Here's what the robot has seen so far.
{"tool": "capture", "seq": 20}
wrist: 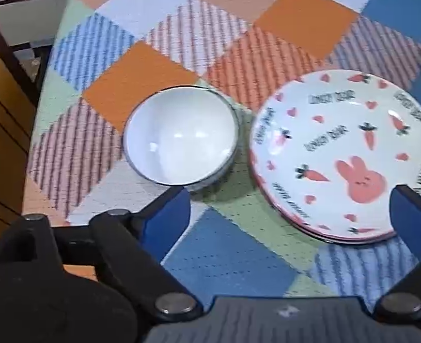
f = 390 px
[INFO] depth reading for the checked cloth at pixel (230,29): 53.7cm
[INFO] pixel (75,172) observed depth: 45.8cm
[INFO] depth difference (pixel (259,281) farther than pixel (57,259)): 29.2cm
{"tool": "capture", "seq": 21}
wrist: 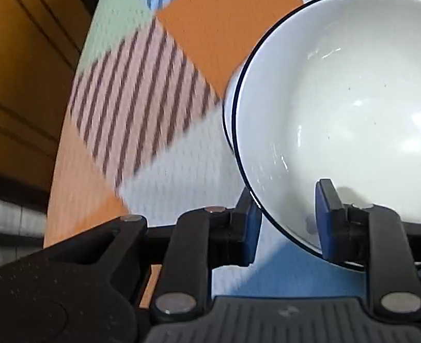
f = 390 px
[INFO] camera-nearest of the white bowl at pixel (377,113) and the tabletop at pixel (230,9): the white bowl
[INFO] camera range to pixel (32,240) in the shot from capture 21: 88.9cm
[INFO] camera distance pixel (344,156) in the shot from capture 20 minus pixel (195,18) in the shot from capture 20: -16.1cm
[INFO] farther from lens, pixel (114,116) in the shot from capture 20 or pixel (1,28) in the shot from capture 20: pixel (1,28) in the shot from capture 20
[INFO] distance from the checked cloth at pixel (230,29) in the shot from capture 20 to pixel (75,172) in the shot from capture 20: 29.5cm
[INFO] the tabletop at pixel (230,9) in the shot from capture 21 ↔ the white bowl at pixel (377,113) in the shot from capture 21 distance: 24.4cm
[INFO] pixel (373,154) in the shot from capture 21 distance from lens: 16.6cm
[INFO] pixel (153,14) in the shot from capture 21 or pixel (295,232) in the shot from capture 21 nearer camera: pixel (295,232) in the shot from capture 21
